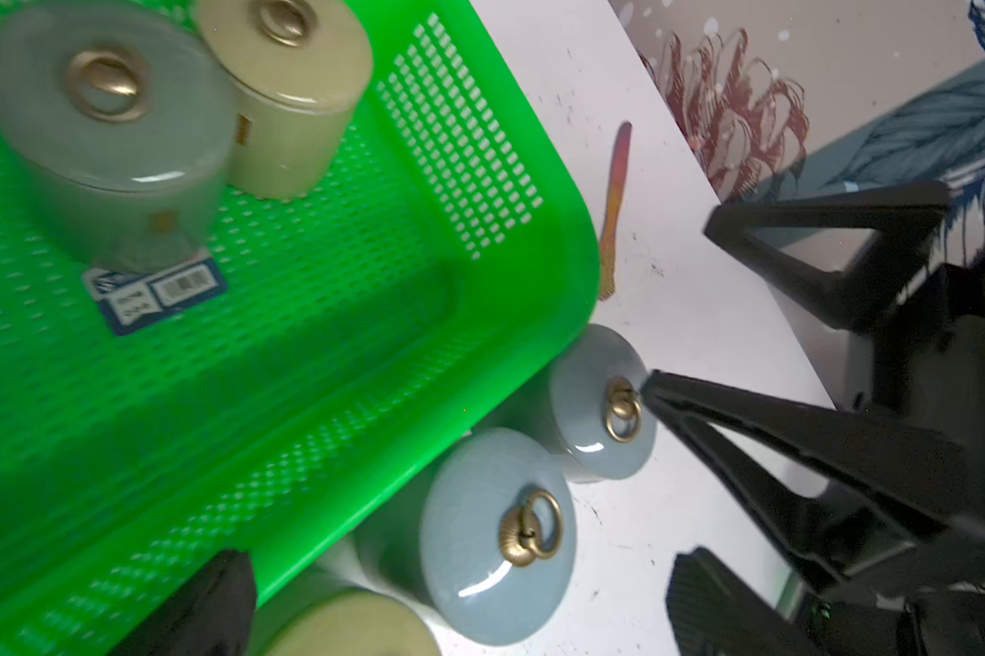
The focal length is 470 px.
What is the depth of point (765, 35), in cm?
56.2
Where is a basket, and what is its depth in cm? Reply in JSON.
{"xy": [35, 462], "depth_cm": 19.6}
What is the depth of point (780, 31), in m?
0.551
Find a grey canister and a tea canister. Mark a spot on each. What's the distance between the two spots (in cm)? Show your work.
Grey canister: at (470, 541), depth ~ 18.6 cm
Tea canister: at (105, 91), depth ~ 16.6 cm
Offset in the image plane ~ 20.4 cm
Depth offset = 18.6 - 16.6 = 2.0 cm
Total distance = sqrt(offset in the image plane**2 + depth offset**2) = sqrt(20.4**2 + 2.0**2) = 20.5 cm
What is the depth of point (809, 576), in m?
0.146
